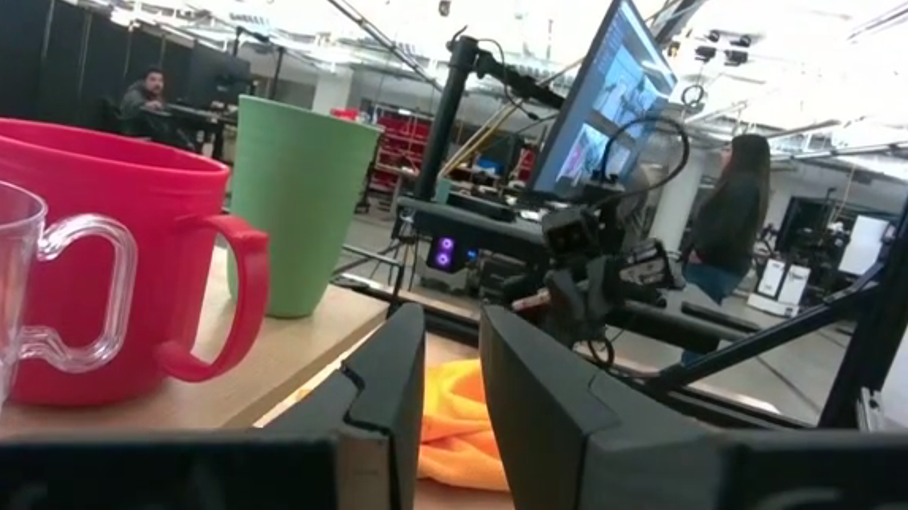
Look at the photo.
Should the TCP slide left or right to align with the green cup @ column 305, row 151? left
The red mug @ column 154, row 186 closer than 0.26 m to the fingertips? Yes.
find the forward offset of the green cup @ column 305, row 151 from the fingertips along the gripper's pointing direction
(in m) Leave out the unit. 0.180
